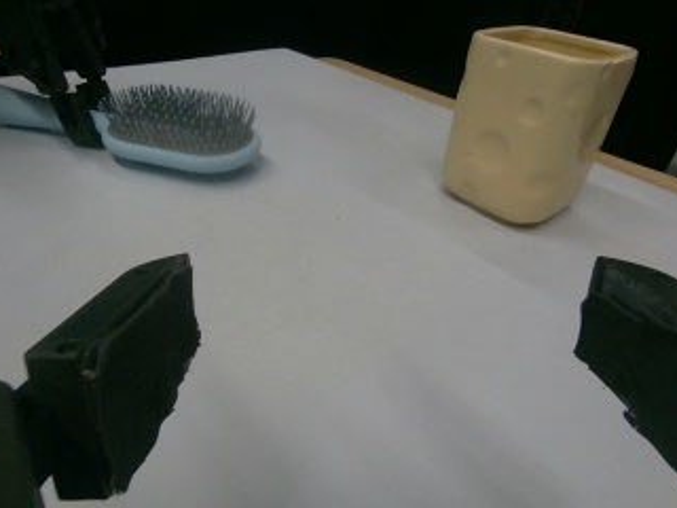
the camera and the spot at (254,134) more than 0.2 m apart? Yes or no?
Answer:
Yes
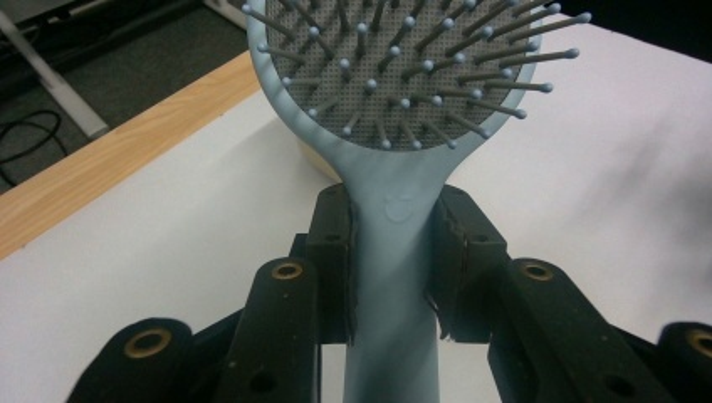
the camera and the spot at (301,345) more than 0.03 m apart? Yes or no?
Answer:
Yes
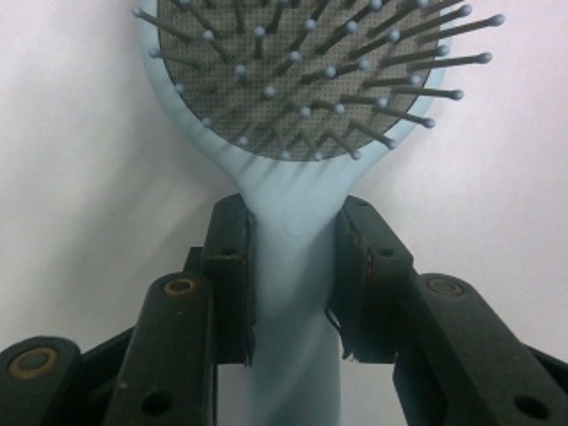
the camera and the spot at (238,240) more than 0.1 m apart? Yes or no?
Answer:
No
